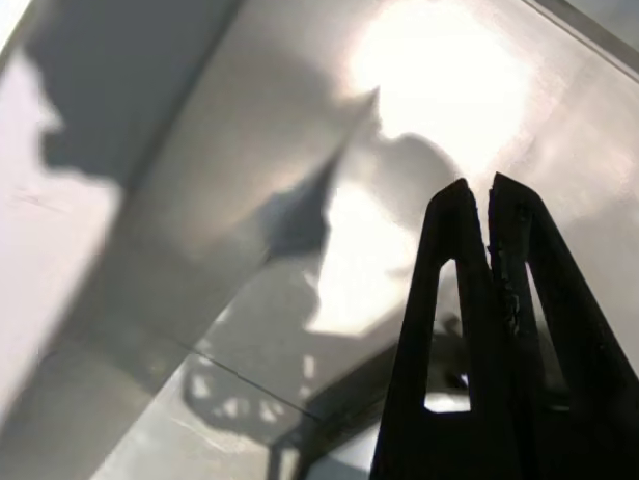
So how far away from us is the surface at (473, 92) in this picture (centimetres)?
~98.2 cm
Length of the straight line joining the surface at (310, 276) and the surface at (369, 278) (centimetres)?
~8.4 cm
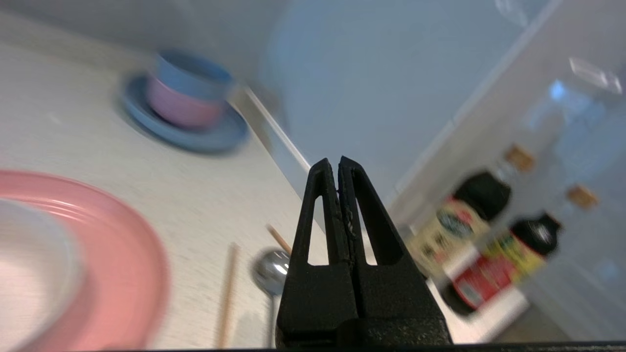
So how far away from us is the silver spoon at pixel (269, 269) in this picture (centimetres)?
~34.7 cm
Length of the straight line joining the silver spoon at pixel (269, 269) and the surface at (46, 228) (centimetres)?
~19.8 cm
